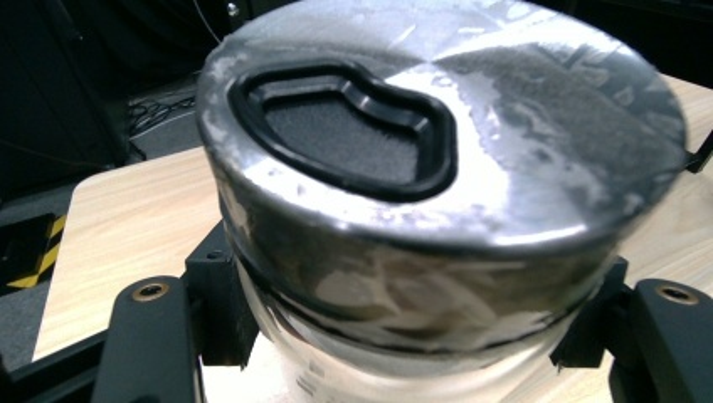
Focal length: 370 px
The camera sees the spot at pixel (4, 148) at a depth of 126.1 centimeters.
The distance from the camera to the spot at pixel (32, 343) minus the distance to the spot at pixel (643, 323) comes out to 87.1 centimeters.
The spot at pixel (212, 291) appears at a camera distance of 7.5 centimeters.
